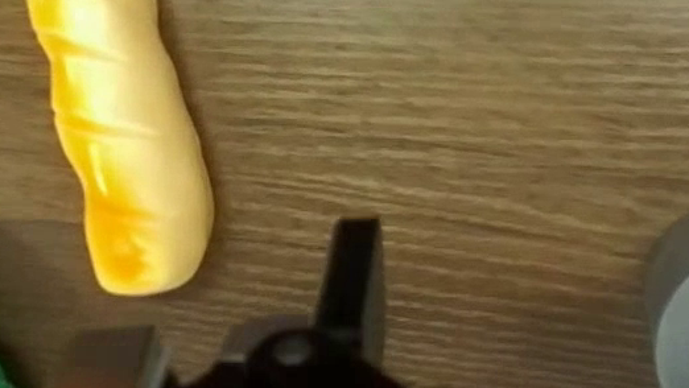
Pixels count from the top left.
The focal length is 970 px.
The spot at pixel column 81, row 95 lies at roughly twenty-six centimetres from the camera.
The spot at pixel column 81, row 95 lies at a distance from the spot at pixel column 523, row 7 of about twelve centimetres.
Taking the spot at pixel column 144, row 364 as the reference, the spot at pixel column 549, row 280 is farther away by fifteen centimetres.
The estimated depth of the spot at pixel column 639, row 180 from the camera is twenty-five centimetres.
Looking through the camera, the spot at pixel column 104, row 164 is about twenty-seven centimetres away.
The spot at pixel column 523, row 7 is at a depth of twenty-five centimetres.
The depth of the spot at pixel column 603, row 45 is twenty-five centimetres.
